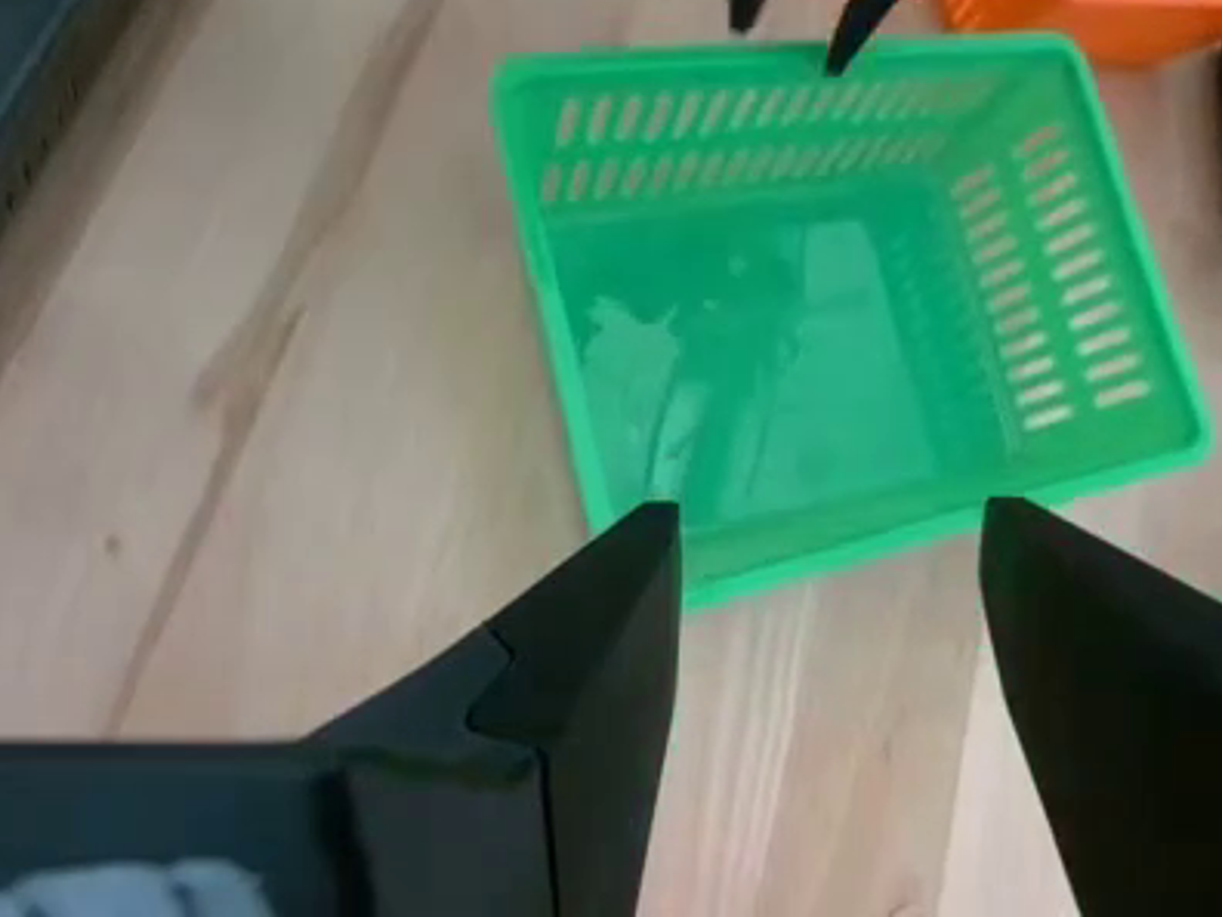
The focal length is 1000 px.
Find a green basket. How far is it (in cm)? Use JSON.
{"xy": [837, 316], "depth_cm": 27.2}
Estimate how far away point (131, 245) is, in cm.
21.5
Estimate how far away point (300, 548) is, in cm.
21.2
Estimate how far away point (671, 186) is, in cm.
25.2
